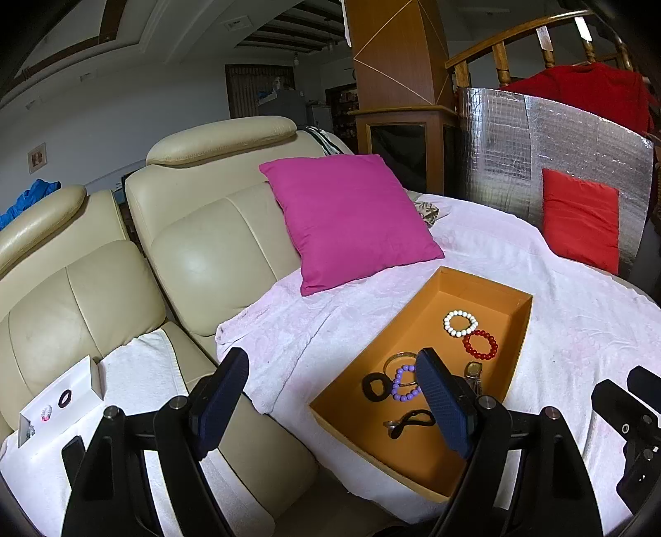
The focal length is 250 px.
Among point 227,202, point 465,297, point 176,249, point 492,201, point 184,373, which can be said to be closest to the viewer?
point 184,373

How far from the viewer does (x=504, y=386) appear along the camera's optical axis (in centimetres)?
25.9

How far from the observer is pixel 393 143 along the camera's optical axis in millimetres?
990

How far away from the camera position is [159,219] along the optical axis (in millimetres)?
531

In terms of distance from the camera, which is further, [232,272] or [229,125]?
[229,125]

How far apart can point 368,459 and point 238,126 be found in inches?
33.18

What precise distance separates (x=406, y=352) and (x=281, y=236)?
40.0cm

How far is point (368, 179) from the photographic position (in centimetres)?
63.1

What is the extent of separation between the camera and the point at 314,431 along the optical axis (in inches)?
12.91

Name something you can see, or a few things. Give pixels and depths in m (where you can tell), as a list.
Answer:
- red bracelet (480, 345)
- orange tray (429, 474): 0.217 m
- white bracelet (460, 322)
- white cloth (578, 322)

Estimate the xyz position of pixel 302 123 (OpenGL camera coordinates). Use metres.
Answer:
(-0.478, 2.855, -3.867)

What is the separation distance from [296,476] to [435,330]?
0.326 m

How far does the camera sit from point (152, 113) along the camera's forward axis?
244.3 cm

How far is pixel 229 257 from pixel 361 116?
35.94 inches

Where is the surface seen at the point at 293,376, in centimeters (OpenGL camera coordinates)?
(-5.8, -15.4, -39.6)

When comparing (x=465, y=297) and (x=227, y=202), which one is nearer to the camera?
(x=465, y=297)

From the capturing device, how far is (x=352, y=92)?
376.4cm

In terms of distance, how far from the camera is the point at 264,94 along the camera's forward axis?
3599 millimetres
